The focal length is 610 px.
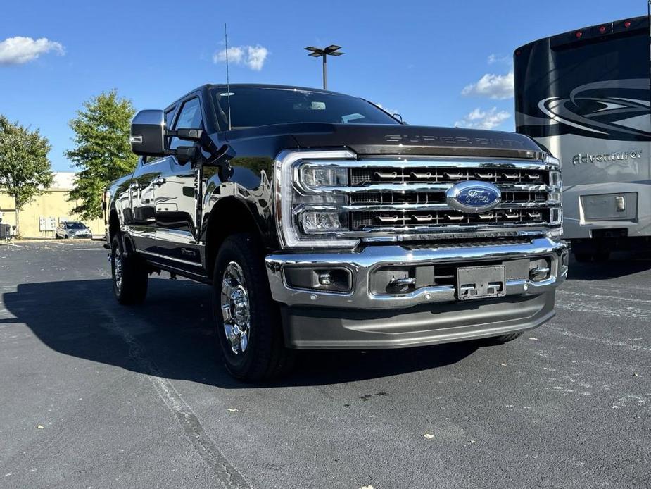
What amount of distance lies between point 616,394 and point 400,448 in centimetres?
147

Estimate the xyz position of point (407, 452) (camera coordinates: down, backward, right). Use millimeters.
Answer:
(933, -2754, 367)

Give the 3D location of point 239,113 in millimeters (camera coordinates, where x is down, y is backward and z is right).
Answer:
(-1006, -4691, -658)

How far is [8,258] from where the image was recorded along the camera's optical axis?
17891 mm

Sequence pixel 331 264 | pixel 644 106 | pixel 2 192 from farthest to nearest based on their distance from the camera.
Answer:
pixel 2 192 → pixel 644 106 → pixel 331 264

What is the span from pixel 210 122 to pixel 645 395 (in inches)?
135

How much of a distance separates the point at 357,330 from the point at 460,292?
1.99 ft

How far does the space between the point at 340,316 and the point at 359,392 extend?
592 millimetres

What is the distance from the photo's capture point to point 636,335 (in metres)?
4.91

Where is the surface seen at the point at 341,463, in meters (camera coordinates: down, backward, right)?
(0.95, -2.66, 0.07)

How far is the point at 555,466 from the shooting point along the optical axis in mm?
2564

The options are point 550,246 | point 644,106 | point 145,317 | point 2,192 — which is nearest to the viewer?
point 550,246

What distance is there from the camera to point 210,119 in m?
4.67

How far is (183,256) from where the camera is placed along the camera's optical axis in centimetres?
512

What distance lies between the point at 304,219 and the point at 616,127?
20.4 feet

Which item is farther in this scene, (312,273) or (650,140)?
(650,140)

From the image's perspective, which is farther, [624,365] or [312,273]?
[624,365]

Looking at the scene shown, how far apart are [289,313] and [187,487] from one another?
3.76ft

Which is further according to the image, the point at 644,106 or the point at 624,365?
the point at 644,106

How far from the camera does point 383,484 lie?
2455mm

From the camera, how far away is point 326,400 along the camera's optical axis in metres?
3.51

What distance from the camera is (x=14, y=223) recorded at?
4953 cm

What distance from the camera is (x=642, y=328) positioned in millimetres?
5160
